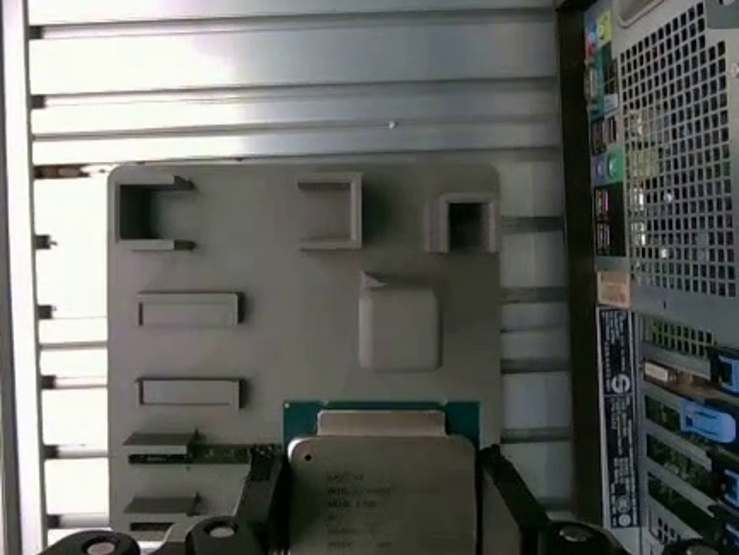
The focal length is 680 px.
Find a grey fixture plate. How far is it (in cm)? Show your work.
Pixel: (304, 318)
Opposite edges: (108, 351), (499, 349)
Apparent span = sqrt((499 - 108)**2 + (351 - 349)**2) = 391 px
True span ~ 21.8 cm
Distance from the camera = focal length * true span / apparent span = 680 * 21.8 / 391 = 37.9 cm
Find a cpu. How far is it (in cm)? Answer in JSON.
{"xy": [383, 519], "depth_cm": 15.0}
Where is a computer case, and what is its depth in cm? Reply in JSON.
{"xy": [695, 161], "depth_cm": 26.1}
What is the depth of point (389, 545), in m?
0.15
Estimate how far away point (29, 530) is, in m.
0.38
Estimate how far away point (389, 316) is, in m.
0.24
